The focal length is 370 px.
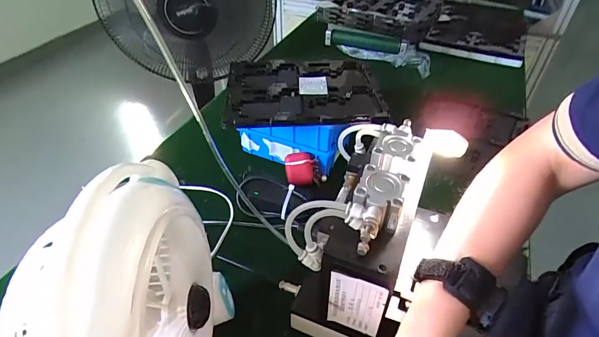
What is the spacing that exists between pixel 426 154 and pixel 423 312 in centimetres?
16.0

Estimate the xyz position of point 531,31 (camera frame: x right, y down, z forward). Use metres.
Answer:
(0.987, -0.586, 1.571)

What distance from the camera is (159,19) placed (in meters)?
0.969

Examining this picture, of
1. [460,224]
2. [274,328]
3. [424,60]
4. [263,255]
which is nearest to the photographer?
[460,224]

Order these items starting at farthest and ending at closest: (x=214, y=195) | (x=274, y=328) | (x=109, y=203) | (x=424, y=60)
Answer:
1. (x=424, y=60)
2. (x=214, y=195)
3. (x=274, y=328)
4. (x=109, y=203)

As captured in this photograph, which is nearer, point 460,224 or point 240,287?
point 460,224

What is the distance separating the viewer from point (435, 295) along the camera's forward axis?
0.319 meters

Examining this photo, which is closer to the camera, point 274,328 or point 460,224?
point 460,224

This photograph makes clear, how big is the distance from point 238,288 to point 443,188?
43.3 cm

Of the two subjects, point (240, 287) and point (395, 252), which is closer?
point (395, 252)

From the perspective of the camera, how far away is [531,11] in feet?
4.854

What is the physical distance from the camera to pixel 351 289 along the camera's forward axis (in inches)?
14.04

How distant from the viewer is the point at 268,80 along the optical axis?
29.89 inches

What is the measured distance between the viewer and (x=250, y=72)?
0.784 metres

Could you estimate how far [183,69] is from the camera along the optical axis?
4.002 ft

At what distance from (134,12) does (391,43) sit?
948 millimetres

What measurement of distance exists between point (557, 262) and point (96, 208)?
552 mm

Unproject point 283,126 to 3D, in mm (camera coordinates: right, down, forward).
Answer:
(-27, -72, 626)

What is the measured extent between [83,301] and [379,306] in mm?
254

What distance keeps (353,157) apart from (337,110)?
1.024 ft

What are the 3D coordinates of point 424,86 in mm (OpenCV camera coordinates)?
(335, -220, 991)

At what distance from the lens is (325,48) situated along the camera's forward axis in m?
1.418

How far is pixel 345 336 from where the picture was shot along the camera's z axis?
431 mm
